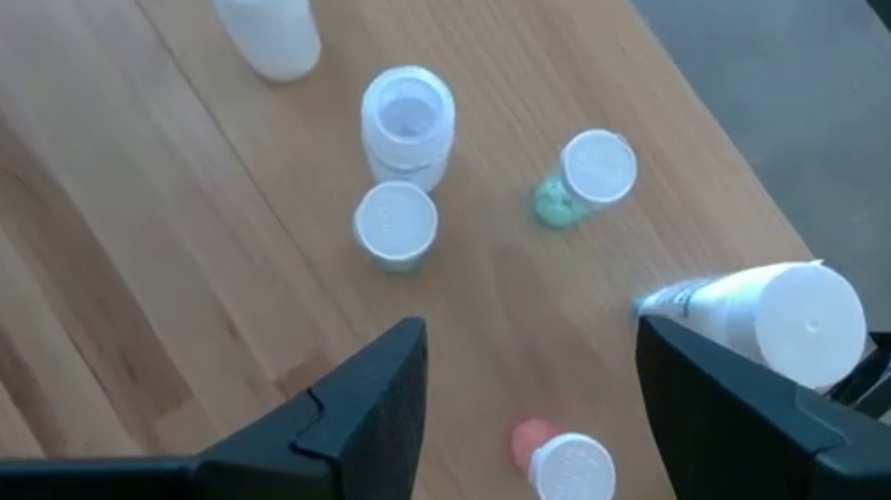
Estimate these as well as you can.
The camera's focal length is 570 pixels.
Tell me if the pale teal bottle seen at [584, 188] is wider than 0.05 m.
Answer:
No.
